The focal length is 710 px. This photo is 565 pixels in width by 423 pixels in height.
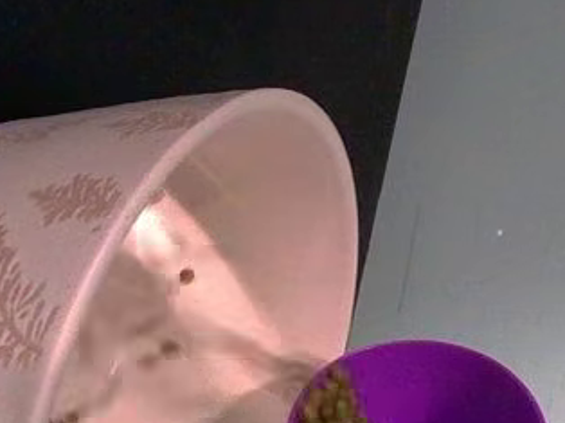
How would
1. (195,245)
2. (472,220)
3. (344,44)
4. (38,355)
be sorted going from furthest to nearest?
(472,220)
(344,44)
(195,245)
(38,355)

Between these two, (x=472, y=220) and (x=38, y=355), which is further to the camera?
(x=472, y=220)

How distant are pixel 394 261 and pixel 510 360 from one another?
158 millimetres

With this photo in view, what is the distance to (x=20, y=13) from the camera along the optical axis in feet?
0.623

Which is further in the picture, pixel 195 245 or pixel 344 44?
pixel 344 44

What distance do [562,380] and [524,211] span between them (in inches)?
6.85

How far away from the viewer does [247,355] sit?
225 mm

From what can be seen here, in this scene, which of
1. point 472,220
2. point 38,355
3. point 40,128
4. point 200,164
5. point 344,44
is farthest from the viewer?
point 472,220

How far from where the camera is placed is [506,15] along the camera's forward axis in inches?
28.50

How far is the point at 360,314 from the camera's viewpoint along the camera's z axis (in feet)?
2.529

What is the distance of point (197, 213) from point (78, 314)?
0.353 ft

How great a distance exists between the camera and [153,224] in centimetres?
21.8

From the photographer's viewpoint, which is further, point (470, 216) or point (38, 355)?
point (470, 216)

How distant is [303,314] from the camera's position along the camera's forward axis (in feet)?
0.735

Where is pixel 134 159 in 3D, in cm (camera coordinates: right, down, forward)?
(-2.5, -0.9, 12.5)

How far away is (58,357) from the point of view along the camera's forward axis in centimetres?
11.0

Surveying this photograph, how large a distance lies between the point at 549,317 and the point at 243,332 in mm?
544

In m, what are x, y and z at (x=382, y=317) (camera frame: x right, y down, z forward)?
(0.109, 0.115, 0.760)

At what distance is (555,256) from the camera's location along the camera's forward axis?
27.12 inches

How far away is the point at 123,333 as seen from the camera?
0.723 ft

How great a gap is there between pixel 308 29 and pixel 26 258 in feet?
0.758

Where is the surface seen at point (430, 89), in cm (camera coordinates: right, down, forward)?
(16.0, -13.2, 75.2)

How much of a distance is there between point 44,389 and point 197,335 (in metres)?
0.119
